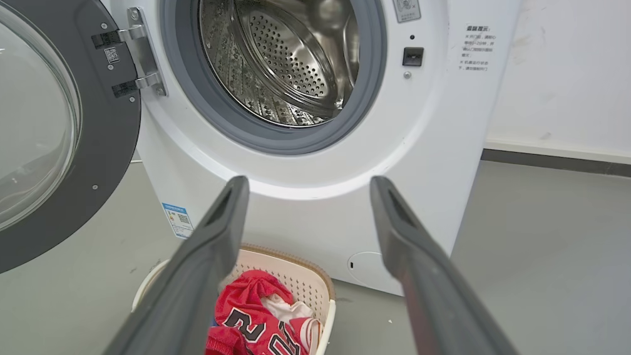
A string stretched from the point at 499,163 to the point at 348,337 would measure 756 mm.
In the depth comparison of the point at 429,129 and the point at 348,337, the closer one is the point at 429,129.
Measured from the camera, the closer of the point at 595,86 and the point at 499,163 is the point at 595,86.
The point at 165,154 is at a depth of 581 mm.
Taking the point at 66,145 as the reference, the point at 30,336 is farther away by 180 mm.
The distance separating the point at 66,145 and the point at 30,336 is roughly 474 mm.
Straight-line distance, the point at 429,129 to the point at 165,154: 472 mm.
